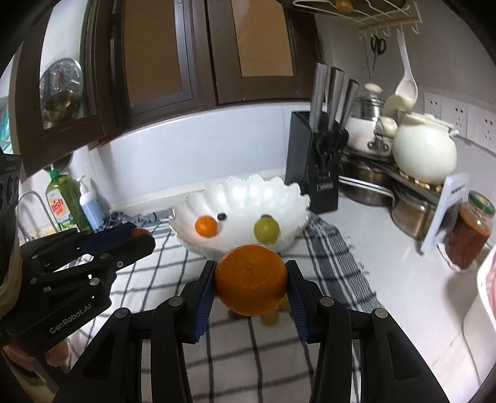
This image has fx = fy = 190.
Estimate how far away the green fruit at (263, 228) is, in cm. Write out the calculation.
True span ≈ 4.6 cm
Endpoints: (254, 225), (278, 234)
Span in pixels = √((278 − 254)² + (234 − 225)²) = 26 px
Distance from the camera = focal length × true span / span in pixels = 190 × 4.6 / 26 = 33.6 cm
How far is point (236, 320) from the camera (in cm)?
23.4
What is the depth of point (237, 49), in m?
0.40
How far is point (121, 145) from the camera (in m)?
0.42
